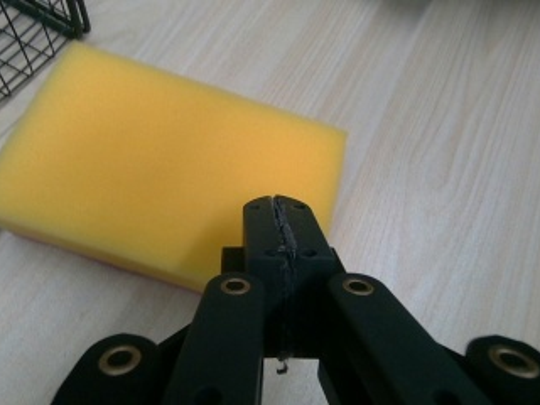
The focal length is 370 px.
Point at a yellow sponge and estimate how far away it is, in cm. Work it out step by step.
Position in the image: (137, 157)
Endpoints: (131, 268), (193, 81)
Span in the image = √((193 - 131)² + (268 - 81)²) = 197 px
Actual span ≈ 7.1 cm
Depth = focal length × actual span / span in the image = 370 × 7.1 / 197 = 13.3 cm
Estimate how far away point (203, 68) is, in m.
0.18
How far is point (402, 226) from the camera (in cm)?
15.9
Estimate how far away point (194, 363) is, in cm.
5.2
